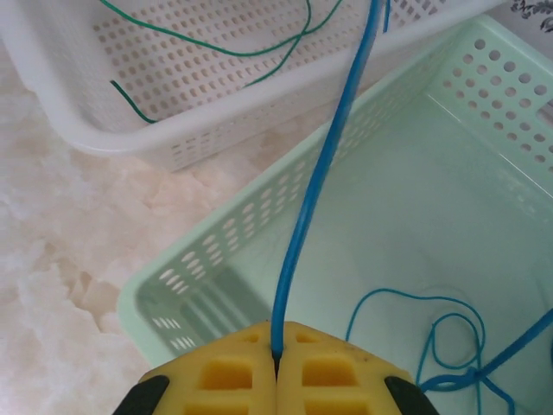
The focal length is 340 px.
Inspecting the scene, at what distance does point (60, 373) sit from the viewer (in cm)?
22.0

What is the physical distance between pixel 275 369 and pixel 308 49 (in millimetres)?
333

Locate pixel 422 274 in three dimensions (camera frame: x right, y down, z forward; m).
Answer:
(0.116, 0.050, 0.268)

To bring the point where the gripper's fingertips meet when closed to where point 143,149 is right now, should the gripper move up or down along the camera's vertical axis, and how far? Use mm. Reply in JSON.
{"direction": "up", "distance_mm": 66}

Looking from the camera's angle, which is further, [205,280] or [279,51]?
[279,51]

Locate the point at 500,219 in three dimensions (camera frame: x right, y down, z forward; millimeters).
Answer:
(194, 7, 292)

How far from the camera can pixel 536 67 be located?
25.1 cm

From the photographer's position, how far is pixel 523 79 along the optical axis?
26.0 centimetres

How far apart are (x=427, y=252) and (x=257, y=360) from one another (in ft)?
0.789

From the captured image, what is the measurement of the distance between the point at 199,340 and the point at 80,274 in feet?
0.325

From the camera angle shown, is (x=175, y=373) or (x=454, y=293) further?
(x=454, y=293)

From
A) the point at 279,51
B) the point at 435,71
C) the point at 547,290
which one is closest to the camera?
the point at 547,290

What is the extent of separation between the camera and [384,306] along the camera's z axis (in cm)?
25.6

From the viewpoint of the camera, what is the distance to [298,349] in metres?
0.074

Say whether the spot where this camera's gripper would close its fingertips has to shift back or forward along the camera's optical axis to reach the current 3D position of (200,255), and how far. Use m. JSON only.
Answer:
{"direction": "forward", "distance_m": 0.111}

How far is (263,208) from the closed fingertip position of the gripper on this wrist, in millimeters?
141

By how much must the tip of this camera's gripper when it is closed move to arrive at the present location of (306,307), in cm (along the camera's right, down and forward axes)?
(2.1, 3.5, 15.6)

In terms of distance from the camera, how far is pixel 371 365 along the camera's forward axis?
0.221ft

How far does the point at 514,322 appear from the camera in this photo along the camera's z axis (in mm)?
260

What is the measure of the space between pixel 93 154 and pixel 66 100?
0.033 m

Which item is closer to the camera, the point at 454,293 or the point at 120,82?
the point at 454,293

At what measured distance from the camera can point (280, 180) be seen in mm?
211

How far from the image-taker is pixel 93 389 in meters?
0.219

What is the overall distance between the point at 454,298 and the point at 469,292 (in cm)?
1.5

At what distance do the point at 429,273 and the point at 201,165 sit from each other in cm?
20.5

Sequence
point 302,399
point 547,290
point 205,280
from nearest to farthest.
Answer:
1. point 302,399
2. point 205,280
3. point 547,290

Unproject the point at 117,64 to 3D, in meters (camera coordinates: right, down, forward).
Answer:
(-0.146, -0.134, 0.308)
